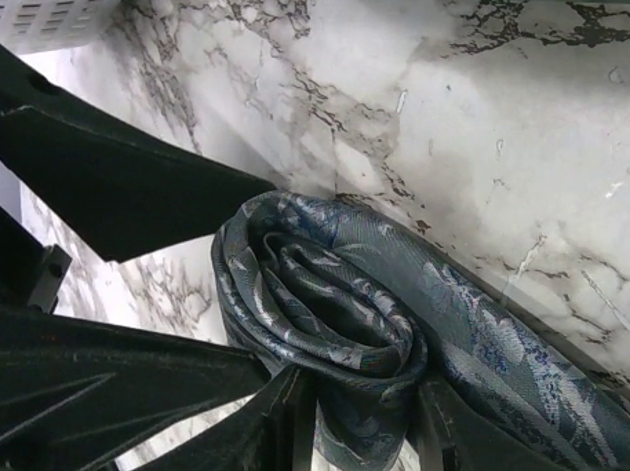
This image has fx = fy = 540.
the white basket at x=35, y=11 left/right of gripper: left
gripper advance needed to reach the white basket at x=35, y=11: 0.17 m
